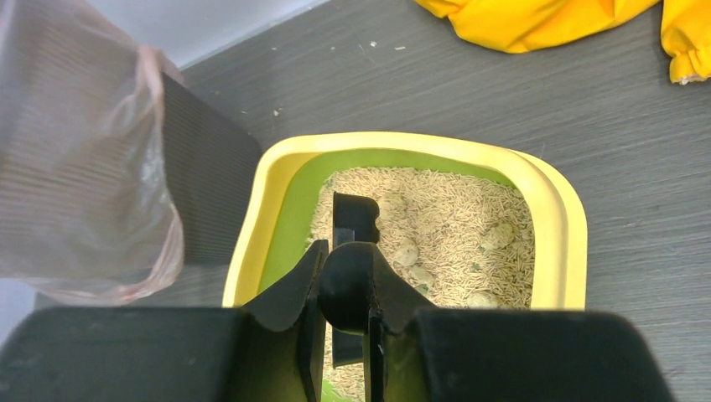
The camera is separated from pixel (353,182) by 0.395 m.
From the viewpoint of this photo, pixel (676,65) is 0.310 m away.
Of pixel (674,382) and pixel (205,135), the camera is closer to pixel (674,382).
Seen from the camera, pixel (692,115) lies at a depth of 0.315 m.
